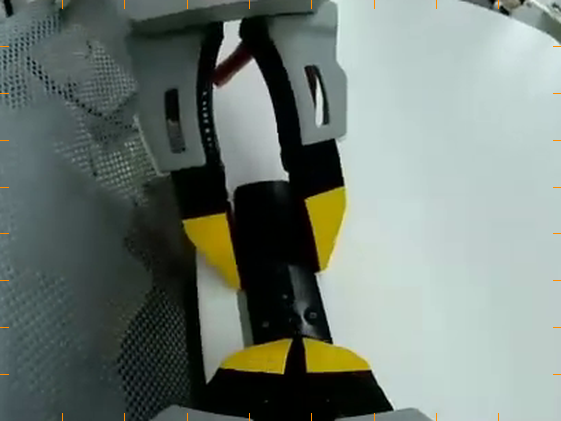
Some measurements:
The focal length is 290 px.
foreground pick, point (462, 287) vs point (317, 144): Point (317, 144)
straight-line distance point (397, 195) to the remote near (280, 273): 101 mm
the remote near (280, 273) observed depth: 154 mm
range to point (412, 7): 435 mm
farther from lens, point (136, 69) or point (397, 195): Point (397, 195)
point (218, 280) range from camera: 163 mm
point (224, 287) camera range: 161 mm
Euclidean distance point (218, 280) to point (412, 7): 606 mm
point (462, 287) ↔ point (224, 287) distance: 148 mm
